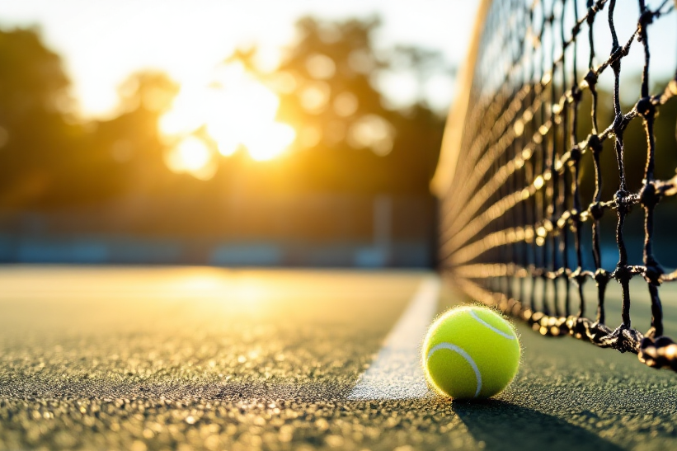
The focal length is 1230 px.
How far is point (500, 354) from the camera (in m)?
0.84
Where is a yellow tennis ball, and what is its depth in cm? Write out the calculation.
Position in the image: (471, 353)
Opposite edges: (421, 359), (519, 346)
Size in the image = sqrt((519 - 421)^2 + (359 - 346)^2) = 99 px
True size ≈ 6.7 cm
Depth = focal length * true size / size in the image = 1230 * 6.7 / 99 = 83.2 cm
